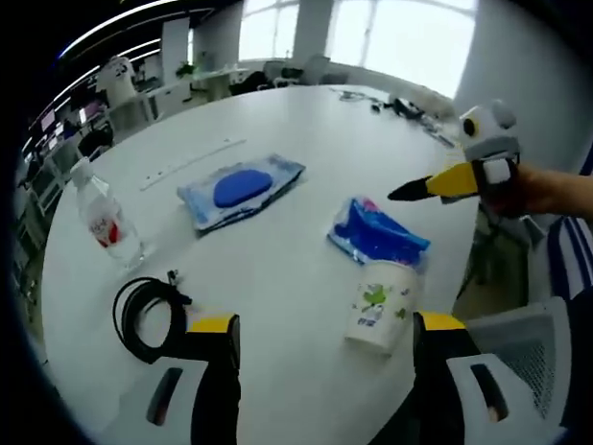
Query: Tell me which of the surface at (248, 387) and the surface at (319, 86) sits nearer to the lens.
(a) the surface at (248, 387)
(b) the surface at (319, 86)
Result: a
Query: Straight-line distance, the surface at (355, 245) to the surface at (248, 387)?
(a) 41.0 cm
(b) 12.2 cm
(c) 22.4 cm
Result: c
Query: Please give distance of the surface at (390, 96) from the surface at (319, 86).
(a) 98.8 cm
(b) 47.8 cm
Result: b
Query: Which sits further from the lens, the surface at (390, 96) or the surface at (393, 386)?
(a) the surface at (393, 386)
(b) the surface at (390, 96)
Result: b
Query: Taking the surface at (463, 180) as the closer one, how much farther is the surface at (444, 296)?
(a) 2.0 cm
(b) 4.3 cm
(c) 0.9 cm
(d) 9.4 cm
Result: d
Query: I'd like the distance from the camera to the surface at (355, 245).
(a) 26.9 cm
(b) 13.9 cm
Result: a
